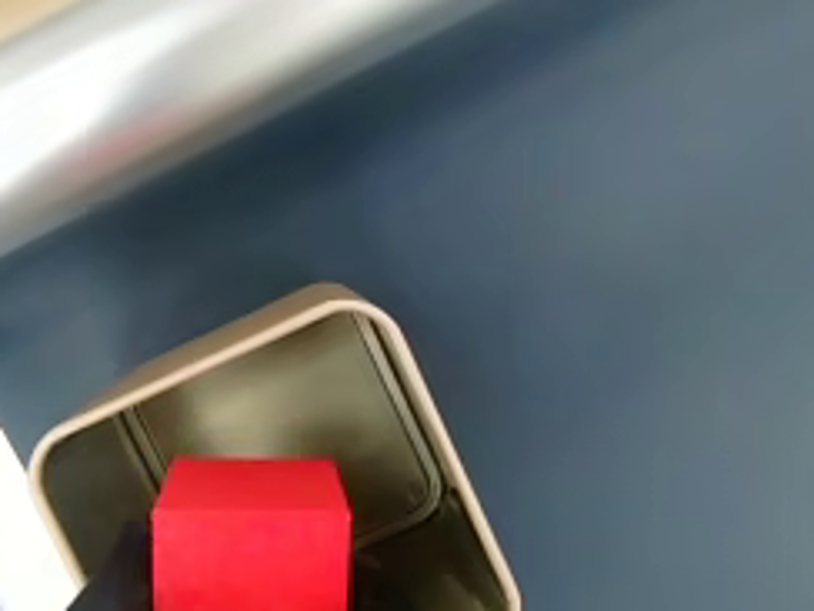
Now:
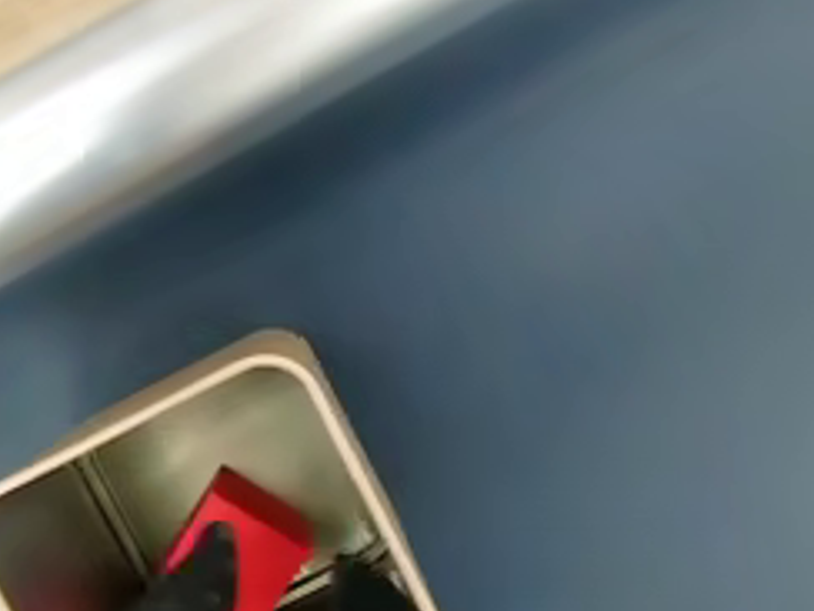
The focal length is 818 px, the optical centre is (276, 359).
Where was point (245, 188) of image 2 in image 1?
[301, 140]
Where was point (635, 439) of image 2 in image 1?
[685, 411]
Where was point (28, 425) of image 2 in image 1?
[75, 373]
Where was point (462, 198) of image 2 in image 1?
[523, 158]
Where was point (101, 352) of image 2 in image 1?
[150, 301]
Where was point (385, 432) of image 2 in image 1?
[432, 395]
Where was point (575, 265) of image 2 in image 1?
[635, 232]
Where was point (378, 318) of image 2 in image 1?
[431, 279]
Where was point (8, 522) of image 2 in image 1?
[69, 465]
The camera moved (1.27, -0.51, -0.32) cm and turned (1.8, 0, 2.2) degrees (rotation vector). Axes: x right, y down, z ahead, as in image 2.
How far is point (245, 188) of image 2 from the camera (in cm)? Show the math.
Match in image 1: (301, 140)
Lens distortion: small
Corrected for the turn = (301, 140) rotated by (-1.8, 0, -2.2) degrees = (293, 167)
Parallax in x = 293 - 245 = 48 px
Pixels from centre = 293 - 276 = 17 px
Depth = (focal length * move right - pixels from centre * move ahead) / parallax = (818 * 1.27 - 17 * (-0.32)) / 48 = (1038.86 - (-5.44)) / 48 = 1044.3 / 48 = 21.8 cm
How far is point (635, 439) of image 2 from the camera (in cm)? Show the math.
Match in image 1: (685, 411)
Lens distortion: small
Corrected for the turn = (685, 411) rotated by (-1.8, 0, -2.2) degrees = (688, 421)
Parallax in x = 688 - 635 = 53 px
Pixels from centre = 688 - 276 = 412 px
Depth = (focal length * move right - pixels from centre * move ahead) / parallax = (818 * 1.27 - 412 * (-0.32)) / 53 = (1038.86 - (-131.84)) / 53 = 1170.7 / 53 = 22.1 cm
